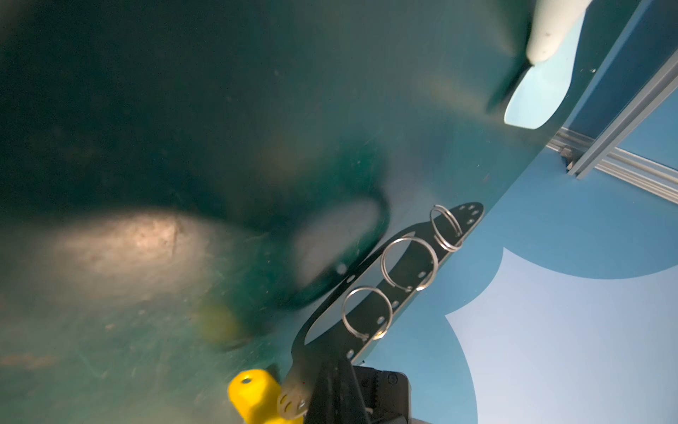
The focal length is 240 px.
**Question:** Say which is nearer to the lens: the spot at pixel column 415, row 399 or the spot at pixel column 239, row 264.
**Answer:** the spot at pixel column 239, row 264

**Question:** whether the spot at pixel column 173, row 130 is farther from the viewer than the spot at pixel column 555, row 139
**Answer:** no

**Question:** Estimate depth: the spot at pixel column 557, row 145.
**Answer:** 0.536 m

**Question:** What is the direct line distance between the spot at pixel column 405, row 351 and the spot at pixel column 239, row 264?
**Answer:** 0.636 m

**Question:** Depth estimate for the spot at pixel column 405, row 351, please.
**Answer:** 0.625 m

